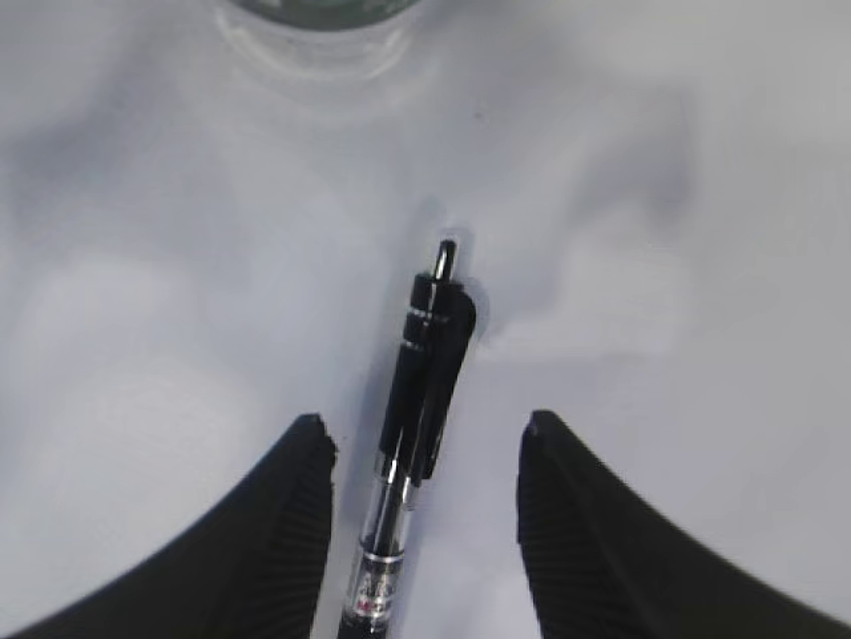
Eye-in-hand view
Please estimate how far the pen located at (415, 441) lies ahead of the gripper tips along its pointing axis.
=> 0.027 metres.
